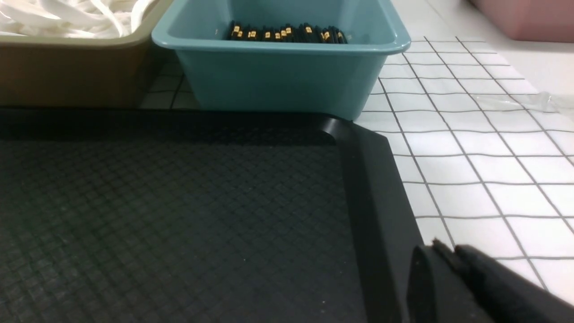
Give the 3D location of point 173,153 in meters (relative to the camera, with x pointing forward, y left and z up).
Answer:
(0.369, 0.111, 0.014)

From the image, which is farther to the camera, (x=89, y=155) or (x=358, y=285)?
(x=89, y=155)

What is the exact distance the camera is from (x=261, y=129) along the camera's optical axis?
40.1cm

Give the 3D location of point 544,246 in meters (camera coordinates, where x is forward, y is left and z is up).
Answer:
(0.309, -0.188, -0.058)

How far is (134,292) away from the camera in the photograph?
25.8 centimetres

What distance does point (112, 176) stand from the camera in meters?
0.34

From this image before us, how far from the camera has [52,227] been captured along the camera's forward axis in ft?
0.98

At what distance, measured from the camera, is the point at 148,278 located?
0.27 m

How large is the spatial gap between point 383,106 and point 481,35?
0.29 m

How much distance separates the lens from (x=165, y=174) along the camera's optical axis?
347mm

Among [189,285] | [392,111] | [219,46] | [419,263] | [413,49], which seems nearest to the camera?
[419,263]

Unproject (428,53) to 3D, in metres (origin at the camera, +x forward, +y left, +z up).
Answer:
(0.569, -0.186, 0.161)

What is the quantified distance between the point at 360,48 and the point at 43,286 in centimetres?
28.9

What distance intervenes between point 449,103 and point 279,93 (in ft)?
0.67

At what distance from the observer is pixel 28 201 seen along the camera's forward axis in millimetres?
318

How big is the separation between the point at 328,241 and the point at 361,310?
0.06 m

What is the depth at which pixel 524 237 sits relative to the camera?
0.32 meters

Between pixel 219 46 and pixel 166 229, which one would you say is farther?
pixel 219 46

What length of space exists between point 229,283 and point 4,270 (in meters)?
0.15

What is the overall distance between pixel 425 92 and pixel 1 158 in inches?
17.23

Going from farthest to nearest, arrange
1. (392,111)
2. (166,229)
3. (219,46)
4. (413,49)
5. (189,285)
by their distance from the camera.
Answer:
(413,49)
(392,111)
(219,46)
(166,229)
(189,285)

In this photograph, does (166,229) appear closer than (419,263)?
No

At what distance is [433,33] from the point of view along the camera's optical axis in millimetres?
627
